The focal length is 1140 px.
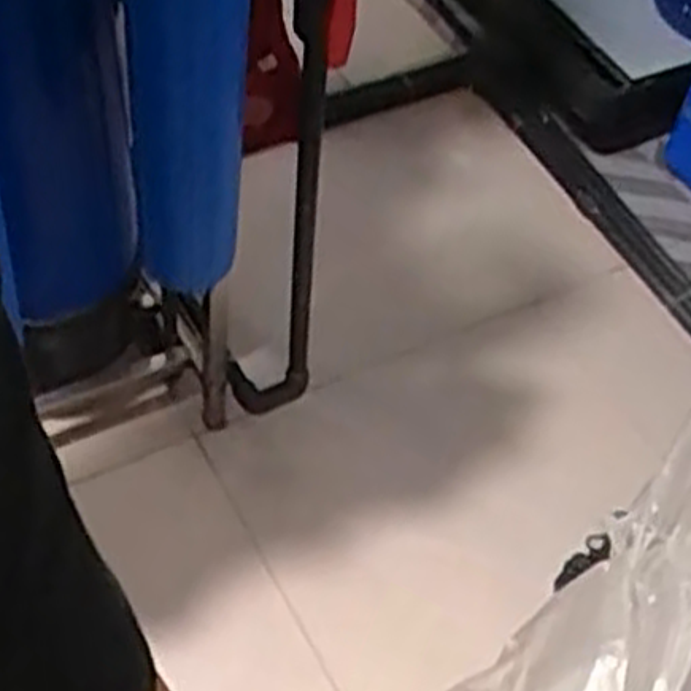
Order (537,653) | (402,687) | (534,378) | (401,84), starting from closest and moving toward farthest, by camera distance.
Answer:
(537,653) < (402,687) < (534,378) < (401,84)

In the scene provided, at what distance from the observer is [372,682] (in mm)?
1447

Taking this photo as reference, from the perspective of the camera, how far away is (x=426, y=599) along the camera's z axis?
1438 mm

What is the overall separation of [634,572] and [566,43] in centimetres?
166.9

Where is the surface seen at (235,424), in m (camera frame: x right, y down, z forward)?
(-0.156, 0.113, 1.621)

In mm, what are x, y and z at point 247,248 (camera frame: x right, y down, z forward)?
(-126, -124, 1455)

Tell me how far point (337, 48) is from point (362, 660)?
0.77 meters

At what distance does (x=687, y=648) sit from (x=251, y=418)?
3.662ft

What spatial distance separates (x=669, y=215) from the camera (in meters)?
2.10

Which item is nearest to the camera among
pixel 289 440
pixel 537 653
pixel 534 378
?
pixel 537 653

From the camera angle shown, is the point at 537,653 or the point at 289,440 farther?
the point at 289,440

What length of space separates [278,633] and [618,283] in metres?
0.89

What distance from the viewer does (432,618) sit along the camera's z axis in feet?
4.69

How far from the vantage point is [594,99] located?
2228 millimetres

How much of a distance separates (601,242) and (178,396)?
2.630ft

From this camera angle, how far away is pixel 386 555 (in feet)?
4.87

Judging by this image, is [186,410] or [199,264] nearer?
[199,264]

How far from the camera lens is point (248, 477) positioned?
1.60m

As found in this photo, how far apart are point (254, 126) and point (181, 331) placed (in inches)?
16.12

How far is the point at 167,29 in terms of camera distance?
999 mm

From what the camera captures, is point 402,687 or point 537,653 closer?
point 537,653

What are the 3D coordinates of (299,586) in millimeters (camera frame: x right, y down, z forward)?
(-62, 323, 1530)

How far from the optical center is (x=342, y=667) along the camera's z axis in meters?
1.47
